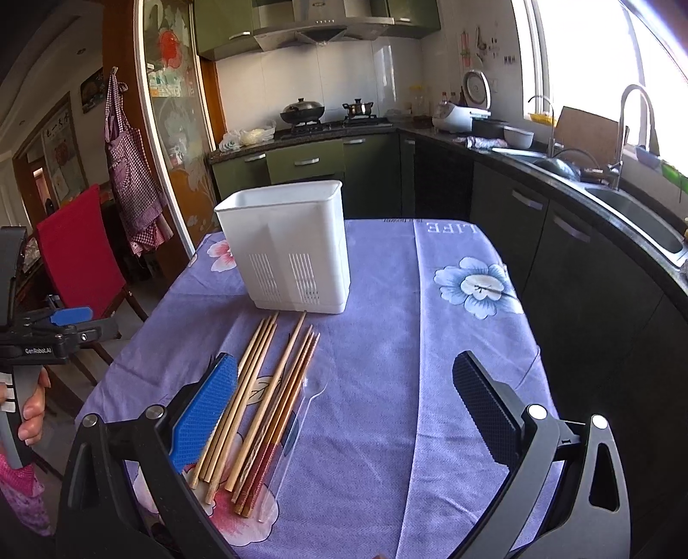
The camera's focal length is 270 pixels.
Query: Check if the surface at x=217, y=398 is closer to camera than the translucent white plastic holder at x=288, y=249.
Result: yes
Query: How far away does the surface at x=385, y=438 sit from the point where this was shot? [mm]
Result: 206
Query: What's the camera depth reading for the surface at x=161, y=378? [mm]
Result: 273
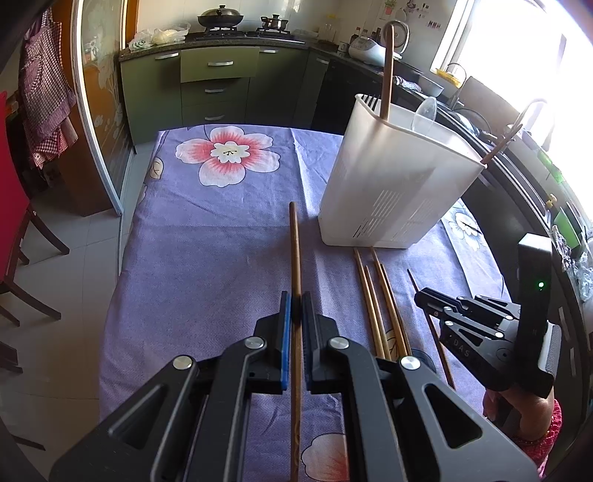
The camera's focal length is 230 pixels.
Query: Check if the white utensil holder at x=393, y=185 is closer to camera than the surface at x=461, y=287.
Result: yes
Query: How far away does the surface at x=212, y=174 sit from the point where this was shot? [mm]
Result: 290
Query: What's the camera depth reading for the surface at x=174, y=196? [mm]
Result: 255
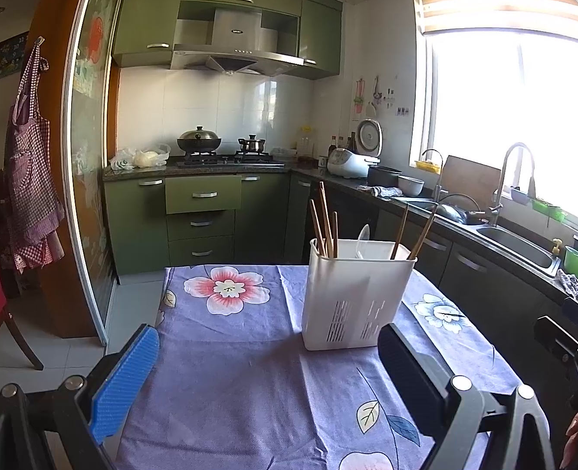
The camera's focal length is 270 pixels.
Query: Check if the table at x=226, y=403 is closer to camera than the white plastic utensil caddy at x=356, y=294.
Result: yes
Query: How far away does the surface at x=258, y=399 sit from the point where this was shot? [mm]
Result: 277
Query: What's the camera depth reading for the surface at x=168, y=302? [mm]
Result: 433
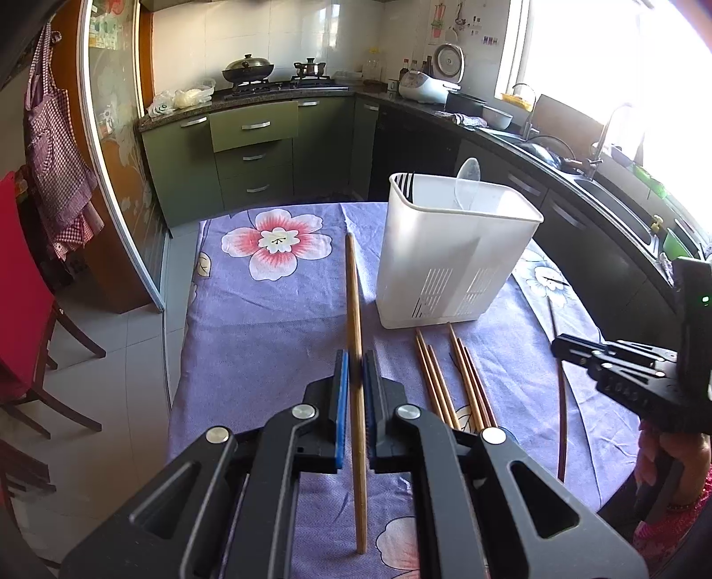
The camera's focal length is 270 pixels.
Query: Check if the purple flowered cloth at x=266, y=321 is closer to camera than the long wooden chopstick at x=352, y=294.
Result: no
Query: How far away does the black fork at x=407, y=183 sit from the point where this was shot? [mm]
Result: 223
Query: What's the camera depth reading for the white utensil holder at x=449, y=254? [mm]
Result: 219
